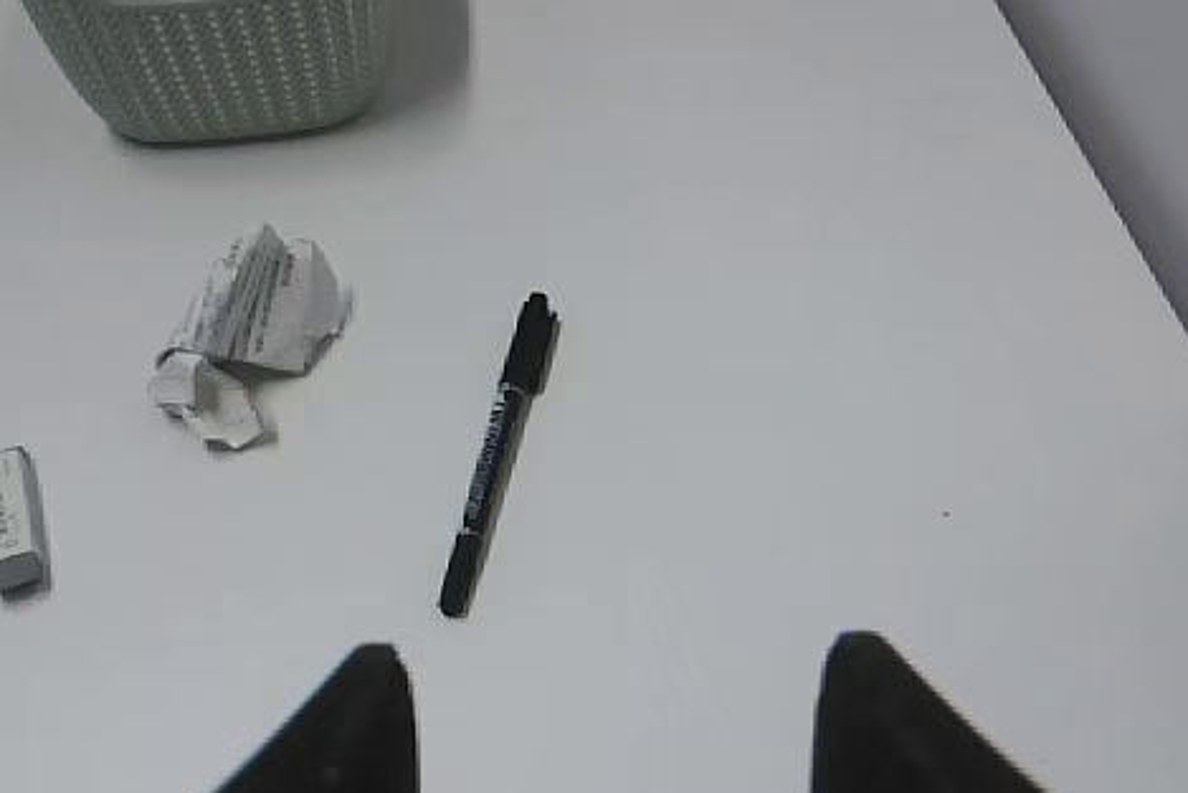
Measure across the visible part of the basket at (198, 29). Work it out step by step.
Actual size ≈ 13.1 cm
Opposite edges: (39, 29), (388, 29)
Size in pixels = 388 - 39 = 349 px
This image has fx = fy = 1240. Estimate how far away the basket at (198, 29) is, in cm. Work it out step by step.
Depth = focal length * actual size / size in pixels = 1240 * 13.1 / 349 = 46.5 cm
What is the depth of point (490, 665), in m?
0.372
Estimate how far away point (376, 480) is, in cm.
41.6
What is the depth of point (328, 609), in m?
0.385
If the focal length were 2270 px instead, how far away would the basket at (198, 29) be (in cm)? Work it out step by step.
Depth = focal length * actual size / size in pixels = 2270 * 13.1 / 349 = 85.2 cm
